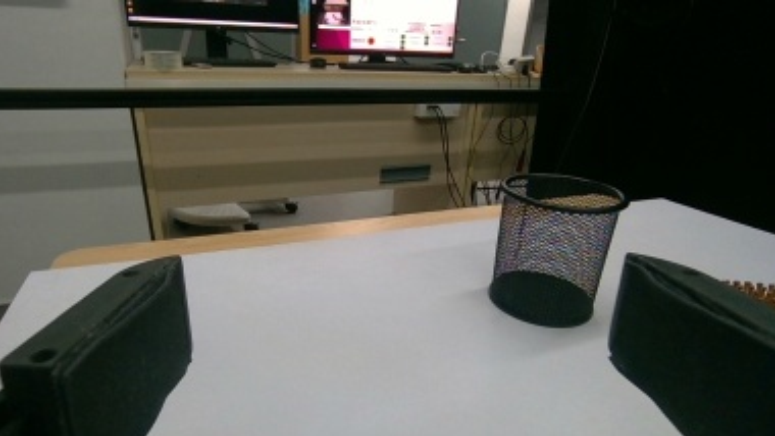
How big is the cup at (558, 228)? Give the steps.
Actual size ≈ 12.5 cm
Opposite edges: (545, 325), (566, 176)
Apparent size = √((566 − 545)² + (325 − 176)²) = 150 px
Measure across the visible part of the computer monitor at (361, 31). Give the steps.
Actual size ≈ 59.7 cm
Opposite edges: (311, 31), (455, 31)
Apparent size = 455 − 311 = 144 px
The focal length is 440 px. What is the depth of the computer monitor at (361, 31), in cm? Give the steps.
Depth = focal length × actual size ÷ apparent size = 440 × 59.7 ÷ 144 = 182.4 cm
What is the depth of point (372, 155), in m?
1.606
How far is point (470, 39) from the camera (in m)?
3.973
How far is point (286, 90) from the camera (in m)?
1.095
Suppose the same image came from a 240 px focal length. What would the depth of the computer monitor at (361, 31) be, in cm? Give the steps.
Depth = focal length × actual size ÷ apparent size = 240 × 59.7 ÷ 144 = 99.5 cm
